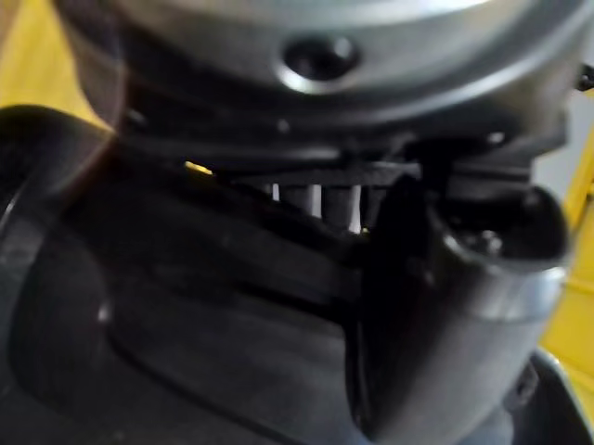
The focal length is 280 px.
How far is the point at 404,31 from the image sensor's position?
0.120ft

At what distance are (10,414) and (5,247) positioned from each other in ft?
0.195

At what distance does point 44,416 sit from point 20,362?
2.4 centimetres

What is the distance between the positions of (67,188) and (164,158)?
0.119ft

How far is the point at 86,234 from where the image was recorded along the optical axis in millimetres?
79

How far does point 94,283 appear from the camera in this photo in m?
0.083

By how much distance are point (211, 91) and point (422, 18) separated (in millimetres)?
33

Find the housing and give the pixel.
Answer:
(167, 315)

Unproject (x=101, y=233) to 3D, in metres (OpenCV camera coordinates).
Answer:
(-0.060, -0.001, 0.079)

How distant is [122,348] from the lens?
3.21 inches

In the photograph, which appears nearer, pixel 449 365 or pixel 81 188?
pixel 449 365

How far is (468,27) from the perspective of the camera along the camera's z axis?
35mm

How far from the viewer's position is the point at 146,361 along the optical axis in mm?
76

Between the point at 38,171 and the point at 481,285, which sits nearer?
the point at 481,285

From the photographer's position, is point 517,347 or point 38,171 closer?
point 517,347

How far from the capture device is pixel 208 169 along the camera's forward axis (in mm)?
71

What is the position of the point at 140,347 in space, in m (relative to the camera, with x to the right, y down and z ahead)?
(-0.047, 0.030, 0.078)

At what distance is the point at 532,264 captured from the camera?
4.1 centimetres
